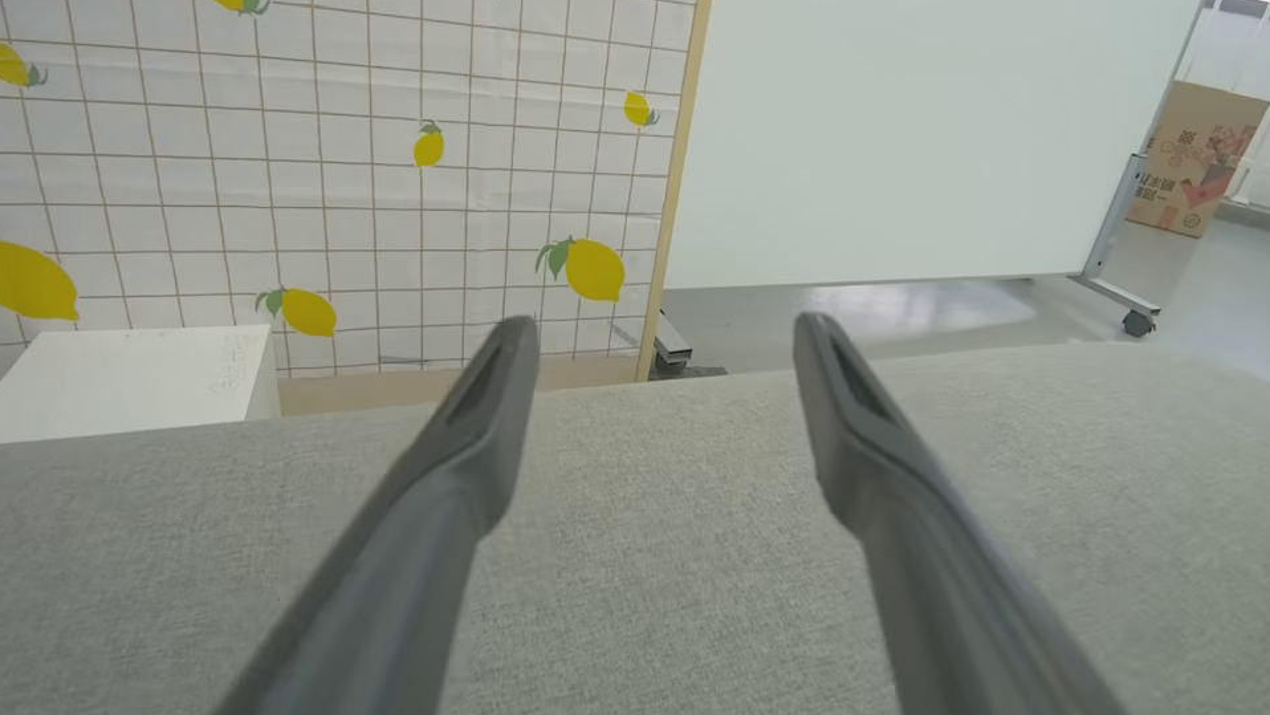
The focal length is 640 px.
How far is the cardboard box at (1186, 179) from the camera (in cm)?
201.7
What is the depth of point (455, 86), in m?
0.683
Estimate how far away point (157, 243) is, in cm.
65.1
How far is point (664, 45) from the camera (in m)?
0.740
